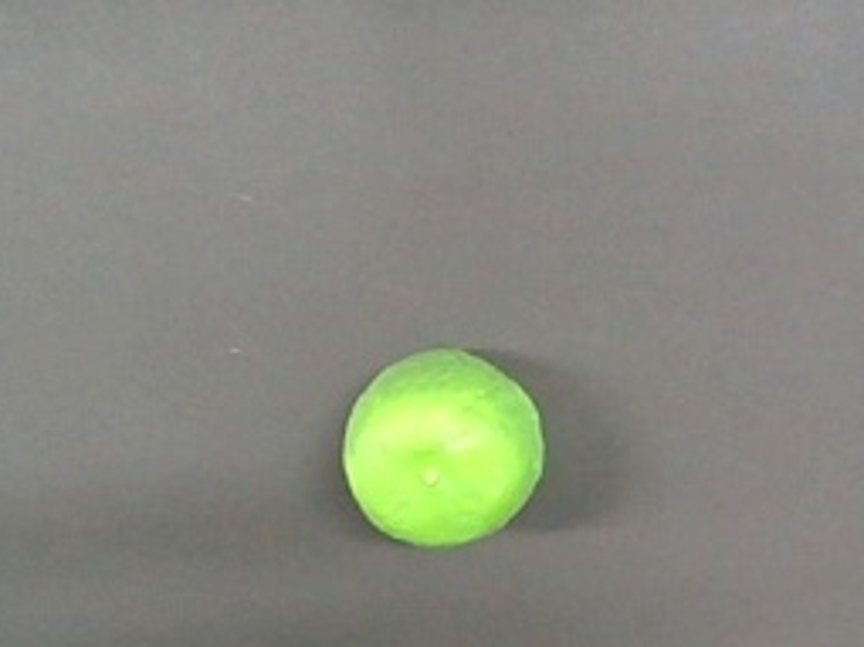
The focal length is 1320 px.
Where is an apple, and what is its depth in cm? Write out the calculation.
Position in the image: (438, 448)
Edge pixels: (370, 522), (513, 378)
Apparent size = √((513 − 370)² + (522 − 378)²) = 203 px
Physical size ≈ 7.8 cm
Distance = focal length × physical size ÷ apparent size = 1320 × 7.8 ÷ 203 = 50.7 cm
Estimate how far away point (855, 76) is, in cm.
51.6
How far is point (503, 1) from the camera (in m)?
0.514
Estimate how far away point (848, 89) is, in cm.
51.7
